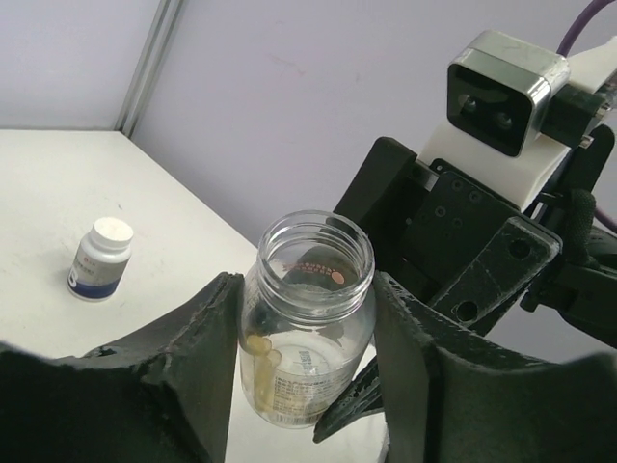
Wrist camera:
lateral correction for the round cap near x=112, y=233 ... left
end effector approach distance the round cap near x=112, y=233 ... 16.4cm
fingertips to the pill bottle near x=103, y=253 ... 31.5cm
